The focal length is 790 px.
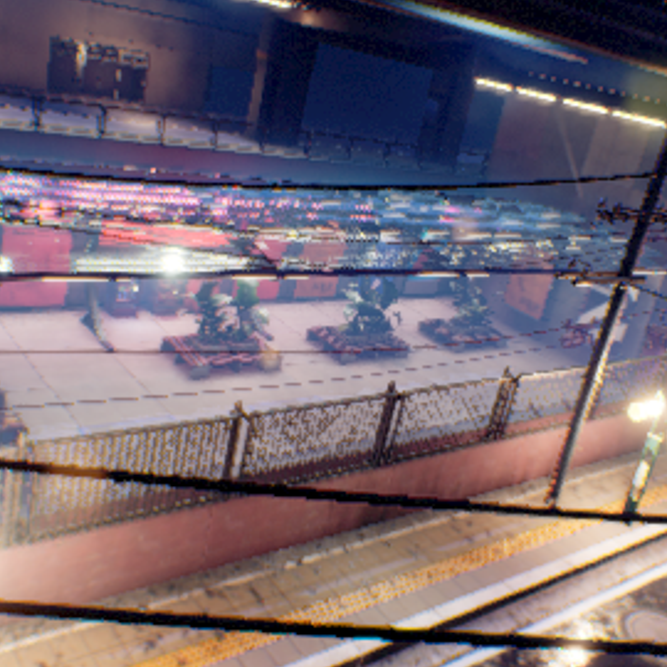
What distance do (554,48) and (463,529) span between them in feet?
64.9

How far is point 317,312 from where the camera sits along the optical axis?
1540 inches

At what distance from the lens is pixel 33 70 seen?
157 feet

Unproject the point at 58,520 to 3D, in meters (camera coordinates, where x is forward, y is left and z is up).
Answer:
(8.52, 2.89, -1.94)

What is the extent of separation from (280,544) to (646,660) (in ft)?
16.8

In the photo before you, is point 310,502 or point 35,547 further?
point 310,502

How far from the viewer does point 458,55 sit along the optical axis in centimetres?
3418

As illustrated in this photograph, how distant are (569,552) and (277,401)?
57.9 ft

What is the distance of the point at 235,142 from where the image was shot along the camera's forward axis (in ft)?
145

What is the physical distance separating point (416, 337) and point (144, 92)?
88.8 feet

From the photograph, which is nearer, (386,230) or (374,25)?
(386,230)

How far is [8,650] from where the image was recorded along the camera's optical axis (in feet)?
27.8

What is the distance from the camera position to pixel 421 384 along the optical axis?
109 feet

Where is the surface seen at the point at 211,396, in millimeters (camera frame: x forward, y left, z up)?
(28292, 4282, -2158)

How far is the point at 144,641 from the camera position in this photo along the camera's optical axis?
8.95 metres

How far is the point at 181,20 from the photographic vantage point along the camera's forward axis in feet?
170

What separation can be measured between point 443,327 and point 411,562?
92.6 feet

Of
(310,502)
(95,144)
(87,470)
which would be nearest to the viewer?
(87,470)

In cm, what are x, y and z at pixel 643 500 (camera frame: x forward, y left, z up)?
(1444, -569, -301)

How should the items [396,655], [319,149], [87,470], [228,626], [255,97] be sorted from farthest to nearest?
[319,149]
[255,97]
[396,655]
[87,470]
[228,626]

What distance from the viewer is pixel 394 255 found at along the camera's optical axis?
42498 millimetres

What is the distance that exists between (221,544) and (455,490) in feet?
14.3
